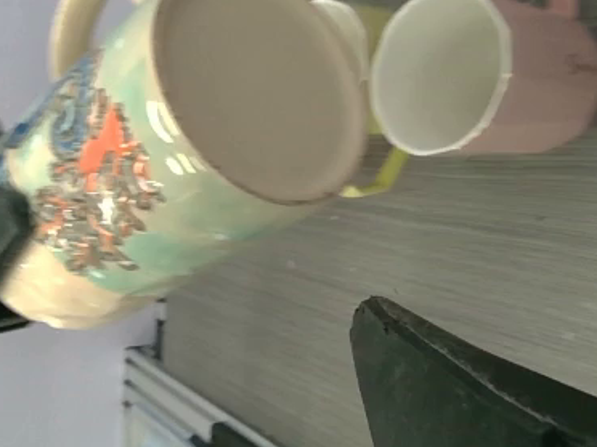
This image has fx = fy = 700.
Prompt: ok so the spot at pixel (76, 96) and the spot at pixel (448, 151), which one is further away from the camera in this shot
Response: the spot at pixel (448, 151)

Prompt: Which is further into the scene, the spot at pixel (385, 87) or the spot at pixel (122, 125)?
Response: the spot at pixel (385, 87)

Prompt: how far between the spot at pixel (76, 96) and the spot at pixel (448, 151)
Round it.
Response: 8 inches

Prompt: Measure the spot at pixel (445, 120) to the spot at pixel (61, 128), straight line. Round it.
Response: 9 inches

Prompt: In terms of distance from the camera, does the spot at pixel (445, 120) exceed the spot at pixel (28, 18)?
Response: no

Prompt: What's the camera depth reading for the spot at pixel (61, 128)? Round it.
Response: 8 inches

